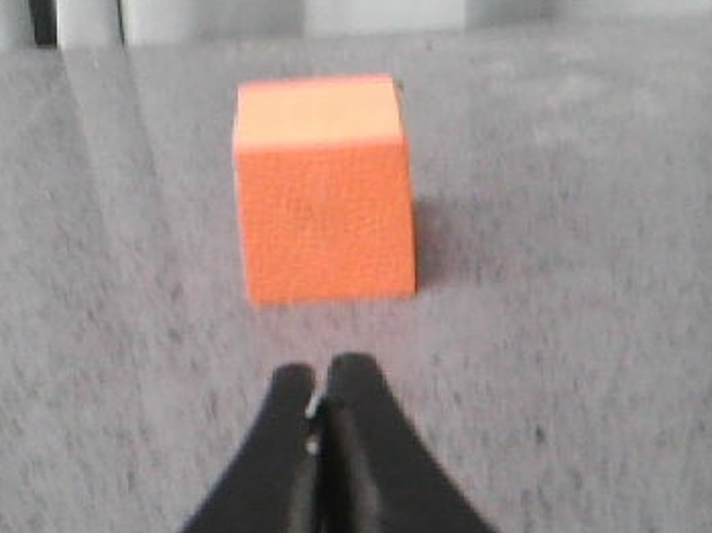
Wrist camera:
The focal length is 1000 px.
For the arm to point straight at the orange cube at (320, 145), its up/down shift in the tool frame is 1.6 in down.
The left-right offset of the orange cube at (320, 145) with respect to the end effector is 0.2 in to the left.
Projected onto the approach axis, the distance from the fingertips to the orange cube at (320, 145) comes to 8.4 in.
